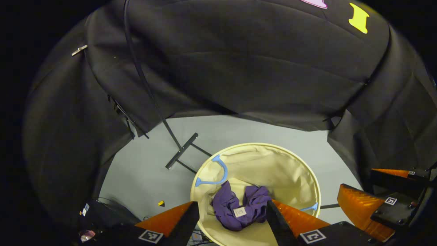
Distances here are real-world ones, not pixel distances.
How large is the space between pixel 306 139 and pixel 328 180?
1.100ft

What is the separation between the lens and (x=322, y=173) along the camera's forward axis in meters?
0.628

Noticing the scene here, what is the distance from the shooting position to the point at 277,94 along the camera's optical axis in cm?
71.6

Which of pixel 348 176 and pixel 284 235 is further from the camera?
pixel 348 176

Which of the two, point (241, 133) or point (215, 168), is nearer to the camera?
point (215, 168)

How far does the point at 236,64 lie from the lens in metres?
0.619

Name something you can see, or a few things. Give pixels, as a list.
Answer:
- hamper (299,172)
- purple garment (240,207)

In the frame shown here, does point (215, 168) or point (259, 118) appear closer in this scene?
point (215, 168)

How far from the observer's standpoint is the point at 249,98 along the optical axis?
0.776 m

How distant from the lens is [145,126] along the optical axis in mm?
1013

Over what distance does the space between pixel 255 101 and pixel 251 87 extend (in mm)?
114

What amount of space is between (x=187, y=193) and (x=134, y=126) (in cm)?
69.6

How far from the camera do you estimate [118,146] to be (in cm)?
98.3

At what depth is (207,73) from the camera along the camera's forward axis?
688mm

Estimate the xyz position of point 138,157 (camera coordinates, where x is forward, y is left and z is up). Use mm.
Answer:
(911, 612, -268)

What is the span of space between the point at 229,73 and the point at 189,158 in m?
0.593

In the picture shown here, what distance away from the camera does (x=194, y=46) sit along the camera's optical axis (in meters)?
0.570

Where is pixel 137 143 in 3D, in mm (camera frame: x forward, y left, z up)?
(997, 657, -165)
